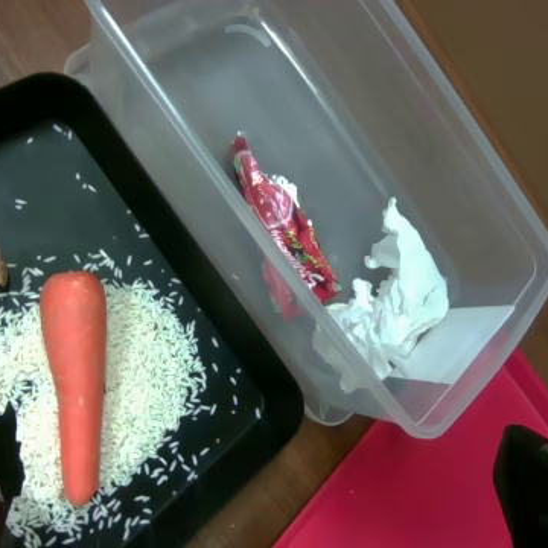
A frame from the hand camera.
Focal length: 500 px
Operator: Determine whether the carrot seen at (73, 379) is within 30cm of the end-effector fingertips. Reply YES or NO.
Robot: YES.
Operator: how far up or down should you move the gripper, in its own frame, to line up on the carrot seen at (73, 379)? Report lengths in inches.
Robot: Down: 4.0in.
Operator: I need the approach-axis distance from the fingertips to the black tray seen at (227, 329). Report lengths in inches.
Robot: 8.4in.
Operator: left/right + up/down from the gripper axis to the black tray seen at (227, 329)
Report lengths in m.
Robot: Left: 0.021m, then down: 0.108m.
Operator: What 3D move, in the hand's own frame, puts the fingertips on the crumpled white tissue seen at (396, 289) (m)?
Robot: Right: 0.095m, then down: 0.087m, then forward: 0.232m.
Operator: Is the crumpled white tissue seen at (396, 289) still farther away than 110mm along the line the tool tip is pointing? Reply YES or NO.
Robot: YES.
